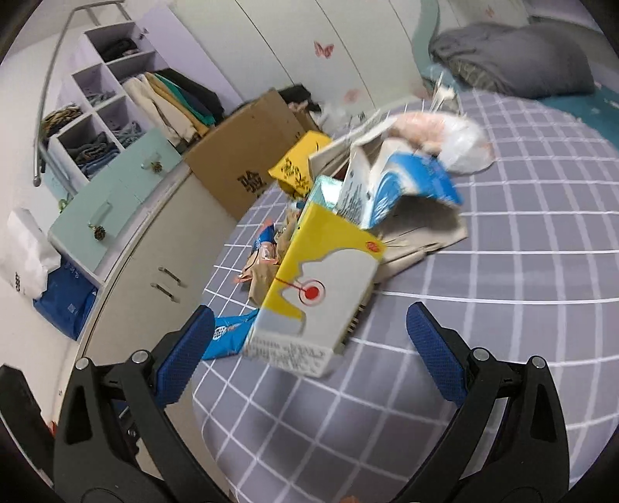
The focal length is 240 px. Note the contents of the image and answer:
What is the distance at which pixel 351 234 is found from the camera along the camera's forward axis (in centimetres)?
13.3

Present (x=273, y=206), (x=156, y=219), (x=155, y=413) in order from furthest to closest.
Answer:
(x=156, y=219) > (x=273, y=206) > (x=155, y=413)

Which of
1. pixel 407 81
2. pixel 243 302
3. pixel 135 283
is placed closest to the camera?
pixel 243 302

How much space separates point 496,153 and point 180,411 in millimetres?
1012

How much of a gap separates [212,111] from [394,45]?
1.15m

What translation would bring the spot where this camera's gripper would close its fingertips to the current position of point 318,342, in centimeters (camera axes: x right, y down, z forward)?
(0.4, 2.5, 0.3)

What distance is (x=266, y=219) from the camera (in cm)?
33.6

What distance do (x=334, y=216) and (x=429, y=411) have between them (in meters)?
0.12

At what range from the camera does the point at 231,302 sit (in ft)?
0.82

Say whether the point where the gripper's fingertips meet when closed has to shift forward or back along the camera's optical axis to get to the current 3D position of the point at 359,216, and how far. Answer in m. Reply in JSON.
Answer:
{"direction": "forward", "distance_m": 0.051}

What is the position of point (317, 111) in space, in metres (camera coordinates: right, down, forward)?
(0.042, -0.738, 1.246)

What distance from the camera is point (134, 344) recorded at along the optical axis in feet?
1.78

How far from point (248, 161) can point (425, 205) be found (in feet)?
2.89

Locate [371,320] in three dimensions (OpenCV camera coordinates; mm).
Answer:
(42, 57, 155)

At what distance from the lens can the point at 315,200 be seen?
0.21 meters

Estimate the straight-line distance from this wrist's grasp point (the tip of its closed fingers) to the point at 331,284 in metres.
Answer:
0.01

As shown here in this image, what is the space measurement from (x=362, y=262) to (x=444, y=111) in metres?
0.25

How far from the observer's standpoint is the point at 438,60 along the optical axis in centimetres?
93.9

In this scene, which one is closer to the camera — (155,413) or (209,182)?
(155,413)

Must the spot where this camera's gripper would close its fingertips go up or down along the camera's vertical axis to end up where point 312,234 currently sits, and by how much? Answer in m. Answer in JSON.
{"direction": "up", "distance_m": 0.039}

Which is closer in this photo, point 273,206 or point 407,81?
point 273,206

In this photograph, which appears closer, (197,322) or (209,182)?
(197,322)

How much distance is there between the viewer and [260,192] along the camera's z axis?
40.68 inches

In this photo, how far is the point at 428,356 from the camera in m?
0.08

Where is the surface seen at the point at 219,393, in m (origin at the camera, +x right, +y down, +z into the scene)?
(-0.081, 0.140, 0.171)

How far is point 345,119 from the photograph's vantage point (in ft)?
4.16

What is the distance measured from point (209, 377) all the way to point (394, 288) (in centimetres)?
19.0
